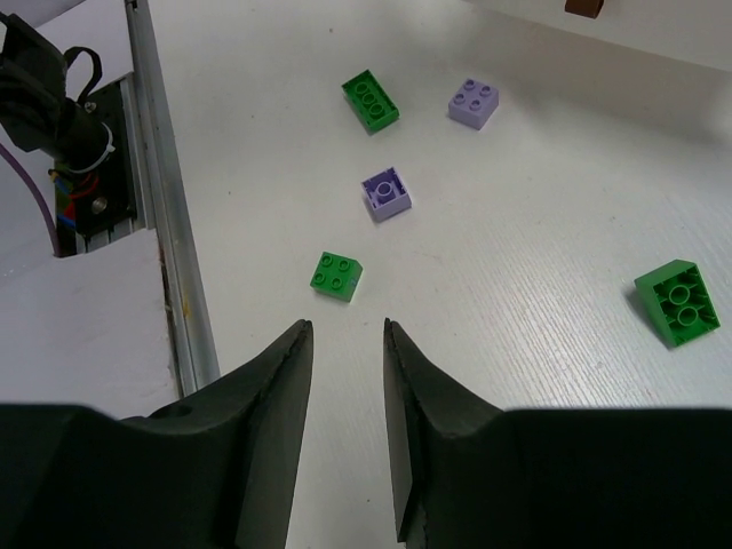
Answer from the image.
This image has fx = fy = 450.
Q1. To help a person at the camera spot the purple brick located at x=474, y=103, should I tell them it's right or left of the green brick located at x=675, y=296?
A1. left

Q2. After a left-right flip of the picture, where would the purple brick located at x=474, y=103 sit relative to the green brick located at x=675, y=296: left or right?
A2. right

